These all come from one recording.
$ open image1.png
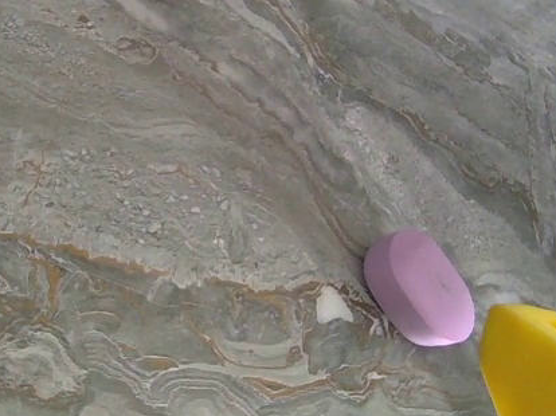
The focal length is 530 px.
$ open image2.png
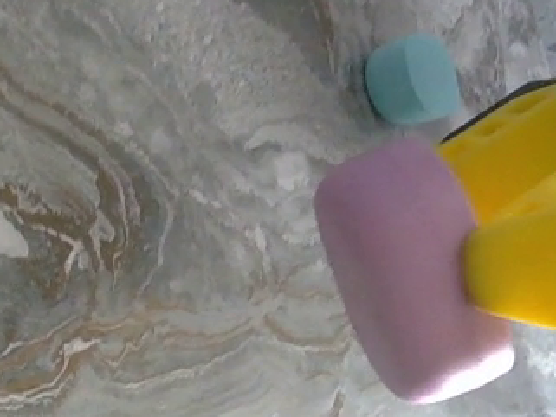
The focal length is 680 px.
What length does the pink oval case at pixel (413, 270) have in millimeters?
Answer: around 54 mm
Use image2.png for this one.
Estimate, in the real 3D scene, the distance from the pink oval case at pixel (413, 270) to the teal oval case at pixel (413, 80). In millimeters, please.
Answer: ~192 mm
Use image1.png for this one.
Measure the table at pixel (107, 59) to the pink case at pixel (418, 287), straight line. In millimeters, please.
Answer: It comes to 186 mm.
